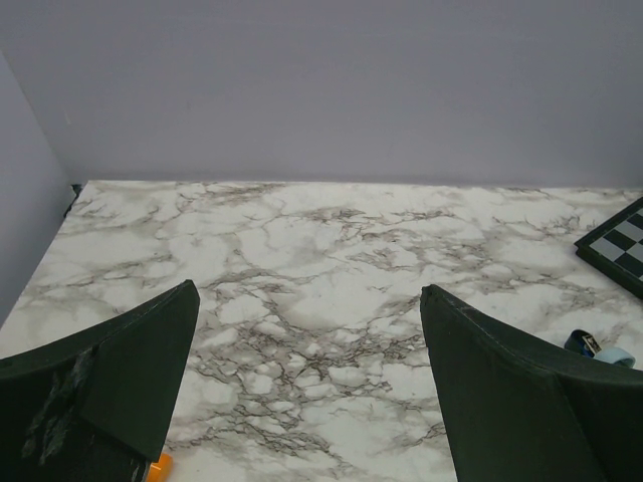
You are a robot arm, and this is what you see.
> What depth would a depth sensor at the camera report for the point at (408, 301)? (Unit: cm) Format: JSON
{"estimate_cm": 49.6}
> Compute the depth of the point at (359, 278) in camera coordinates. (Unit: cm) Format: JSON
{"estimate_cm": 51.6}
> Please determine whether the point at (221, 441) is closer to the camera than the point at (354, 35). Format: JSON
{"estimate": true}
